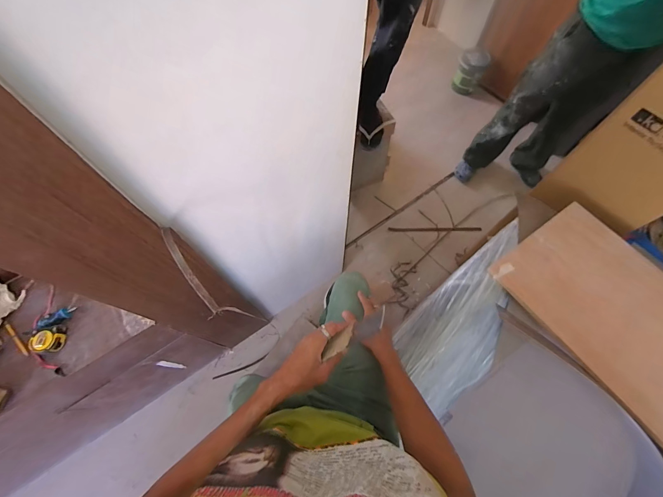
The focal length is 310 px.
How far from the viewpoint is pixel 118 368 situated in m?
0.902

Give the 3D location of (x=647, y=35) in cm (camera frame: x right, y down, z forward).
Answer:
(102.6, -69.2, 99.3)

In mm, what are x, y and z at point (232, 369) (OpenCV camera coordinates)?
(-446, 543, 1373)

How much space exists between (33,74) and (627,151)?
1.109 meters

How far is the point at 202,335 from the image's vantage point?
1.085 meters

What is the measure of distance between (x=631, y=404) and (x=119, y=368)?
1.305 metres

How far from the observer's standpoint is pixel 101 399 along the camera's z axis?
0.991 metres

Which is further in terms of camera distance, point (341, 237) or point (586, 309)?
point (341, 237)

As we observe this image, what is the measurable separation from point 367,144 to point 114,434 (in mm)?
1665

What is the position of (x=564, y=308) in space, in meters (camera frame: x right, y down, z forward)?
(0.567, 0.146, 0.744)

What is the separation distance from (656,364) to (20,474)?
1917mm

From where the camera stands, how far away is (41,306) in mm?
803

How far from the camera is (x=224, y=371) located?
137.0 centimetres

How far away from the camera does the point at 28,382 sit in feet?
2.512

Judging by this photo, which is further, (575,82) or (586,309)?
(575,82)

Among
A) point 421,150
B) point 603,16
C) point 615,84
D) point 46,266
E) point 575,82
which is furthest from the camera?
point 421,150

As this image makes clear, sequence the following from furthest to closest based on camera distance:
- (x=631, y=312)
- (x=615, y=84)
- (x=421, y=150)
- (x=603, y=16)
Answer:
(x=421, y=150)
(x=615, y=84)
(x=603, y=16)
(x=631, y=312)

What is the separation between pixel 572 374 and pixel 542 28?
6.169 feet

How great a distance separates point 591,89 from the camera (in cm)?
124.4

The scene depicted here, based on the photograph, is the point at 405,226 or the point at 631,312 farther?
the point at 405,226

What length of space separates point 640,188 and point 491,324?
0.501 m

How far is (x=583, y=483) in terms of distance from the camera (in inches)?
26.78

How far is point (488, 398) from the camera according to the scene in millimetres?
779
